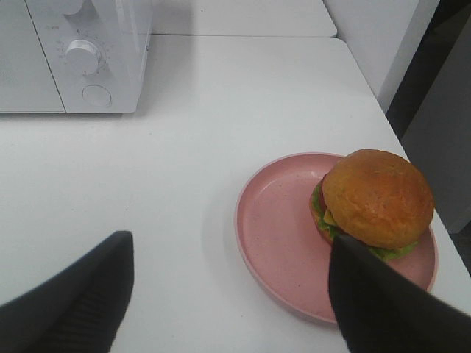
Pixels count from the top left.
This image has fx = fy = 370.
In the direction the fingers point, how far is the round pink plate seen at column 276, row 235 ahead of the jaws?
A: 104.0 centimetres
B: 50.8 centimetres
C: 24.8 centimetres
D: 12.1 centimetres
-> C
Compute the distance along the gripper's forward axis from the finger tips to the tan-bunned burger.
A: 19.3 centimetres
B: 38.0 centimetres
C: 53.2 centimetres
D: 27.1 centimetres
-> A
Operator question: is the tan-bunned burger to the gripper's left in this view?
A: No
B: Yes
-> A
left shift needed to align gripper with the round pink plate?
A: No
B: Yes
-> A
